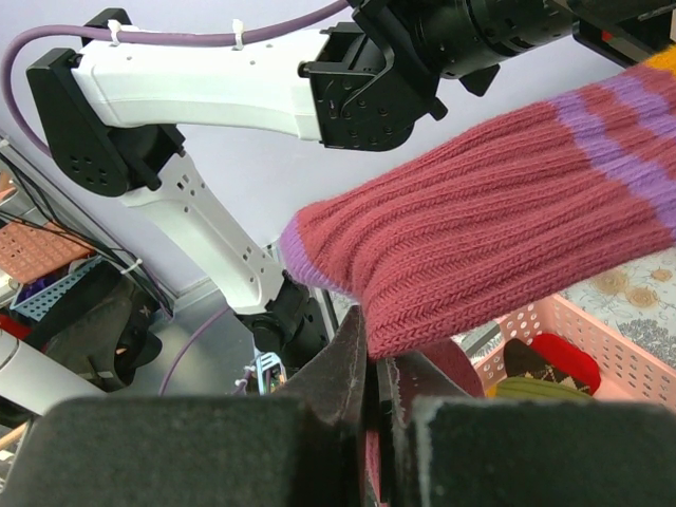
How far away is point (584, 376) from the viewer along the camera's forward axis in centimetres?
44.1

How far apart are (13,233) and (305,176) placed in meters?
0.632

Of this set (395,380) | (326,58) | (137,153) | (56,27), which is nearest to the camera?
(395,380)

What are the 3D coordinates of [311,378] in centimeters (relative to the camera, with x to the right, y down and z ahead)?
(-0.5, 2.3, 8.6)

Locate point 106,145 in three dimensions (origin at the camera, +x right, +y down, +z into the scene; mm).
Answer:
(-188, -88, 388)

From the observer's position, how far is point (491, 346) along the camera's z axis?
0.473 meters

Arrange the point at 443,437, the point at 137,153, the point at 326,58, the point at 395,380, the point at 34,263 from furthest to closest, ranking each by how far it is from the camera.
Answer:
1. the point at 34,263
2. the point at 137,153
3. the point at 326,58
4. the point at 395,380
5. the point at 443,437

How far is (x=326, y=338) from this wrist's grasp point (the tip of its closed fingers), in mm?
526

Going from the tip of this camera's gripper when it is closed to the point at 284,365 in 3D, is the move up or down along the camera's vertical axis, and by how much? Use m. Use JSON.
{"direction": "down", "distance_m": 0.137}

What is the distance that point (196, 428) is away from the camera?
3.3 cm

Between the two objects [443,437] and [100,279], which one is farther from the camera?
[100,279]

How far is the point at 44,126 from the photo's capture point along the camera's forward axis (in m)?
0.386

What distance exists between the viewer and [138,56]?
33.5cm

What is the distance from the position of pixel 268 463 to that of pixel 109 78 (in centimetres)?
38.0

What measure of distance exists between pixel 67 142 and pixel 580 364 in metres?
0.517

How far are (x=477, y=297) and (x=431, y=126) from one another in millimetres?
785

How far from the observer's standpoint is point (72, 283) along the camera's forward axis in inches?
35.85

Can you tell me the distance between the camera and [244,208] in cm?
85.5

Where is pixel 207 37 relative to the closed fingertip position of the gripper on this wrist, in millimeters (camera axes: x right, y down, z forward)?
(-100, -167, 172)

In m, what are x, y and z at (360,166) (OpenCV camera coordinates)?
(0.044, -0.161, 0.850)

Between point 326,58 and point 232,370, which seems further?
point 232,370

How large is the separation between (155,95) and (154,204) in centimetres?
13.2

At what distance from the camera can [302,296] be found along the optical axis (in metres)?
0.602

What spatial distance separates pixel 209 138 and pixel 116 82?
1.398ft

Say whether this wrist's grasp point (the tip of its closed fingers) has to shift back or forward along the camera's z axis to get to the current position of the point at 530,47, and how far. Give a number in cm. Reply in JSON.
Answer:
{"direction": "forward", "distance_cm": 8.0}

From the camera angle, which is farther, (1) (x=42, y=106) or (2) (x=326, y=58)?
(1) (x=42, y=106)

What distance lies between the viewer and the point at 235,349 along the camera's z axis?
0.738 m
